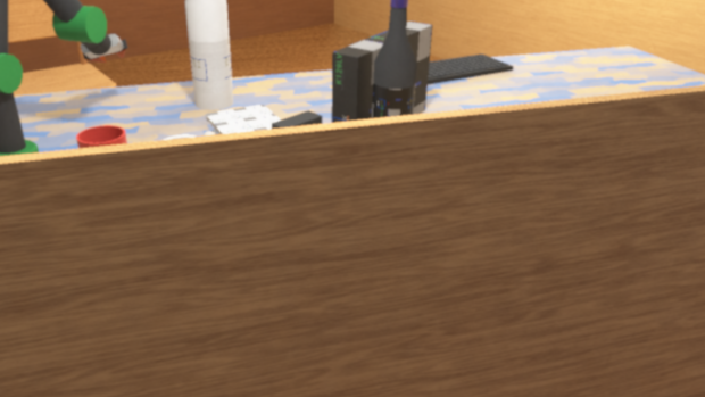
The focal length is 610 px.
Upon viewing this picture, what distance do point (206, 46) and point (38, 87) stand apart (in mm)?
1644

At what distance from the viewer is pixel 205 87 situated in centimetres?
135.3

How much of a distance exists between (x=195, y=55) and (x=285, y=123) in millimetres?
323

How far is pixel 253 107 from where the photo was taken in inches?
53.87

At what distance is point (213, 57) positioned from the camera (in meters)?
1.323

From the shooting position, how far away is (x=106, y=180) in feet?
2.301

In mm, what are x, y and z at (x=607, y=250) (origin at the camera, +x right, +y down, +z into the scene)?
(414, 85, 1022)

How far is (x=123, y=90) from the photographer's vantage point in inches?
58.35

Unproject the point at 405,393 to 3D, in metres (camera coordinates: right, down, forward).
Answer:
(0.087, 0.325, 1.038)

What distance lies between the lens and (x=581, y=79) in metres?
1.631

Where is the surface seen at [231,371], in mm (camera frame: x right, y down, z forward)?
(-179, 254, 898)

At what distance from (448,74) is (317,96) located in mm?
358

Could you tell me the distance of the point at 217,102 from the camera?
1.375 m

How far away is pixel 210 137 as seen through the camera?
0.731 metres

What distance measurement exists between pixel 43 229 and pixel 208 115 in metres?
0.654

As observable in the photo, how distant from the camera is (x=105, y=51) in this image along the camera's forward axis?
4.096 ft
